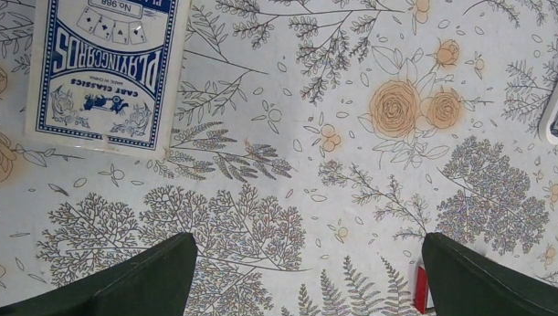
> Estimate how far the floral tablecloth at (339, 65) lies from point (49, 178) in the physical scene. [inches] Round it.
around 7 inches
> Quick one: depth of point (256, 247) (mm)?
around 258 millimetres
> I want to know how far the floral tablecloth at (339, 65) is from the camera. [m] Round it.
around 0.25 metres
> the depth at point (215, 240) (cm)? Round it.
around 25 centimetres
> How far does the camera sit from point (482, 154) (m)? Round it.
around 0.29 metres
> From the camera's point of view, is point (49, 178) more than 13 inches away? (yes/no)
no
